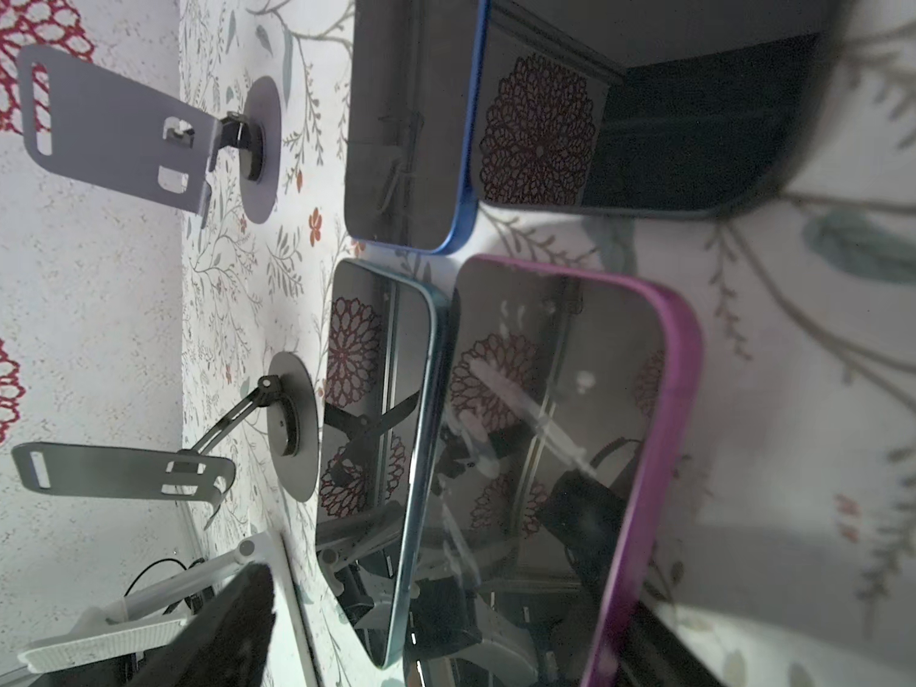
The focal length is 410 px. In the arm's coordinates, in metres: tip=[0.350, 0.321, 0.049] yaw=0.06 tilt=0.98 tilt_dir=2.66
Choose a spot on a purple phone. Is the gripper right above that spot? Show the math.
Purple phone: at (579, 348)
Spot straight below the gripper: (493, 554)
Offset right in the picture ≈ 0.026 m
Offset up in the picture ≈ 0.052 m
Picture right, in the arm's axes = (cos(yaw), sin(yaw)) = (cos(0.06), sin(0.06)) = (0.998, 0.060)
Picture up, in the arm's axes = (-sin(yaw), cos(yaw)) = (-0.060, 0.998)
Move = offset right · picture right + offset up · picture up = 0.026 · (0.998, 0.060) + 0.052 · (-0.060, 0.998) = (0.023, 0.053) m
Target = tip + move = (0.350, 0.321) + (0.023, 0.053) = (0.373, 0.374) m
Distance to move = √(0.023² + 0.053²) = 0.058 m
Lined up (within 0.02 m)? 0.058 ≥ 0.02, so no
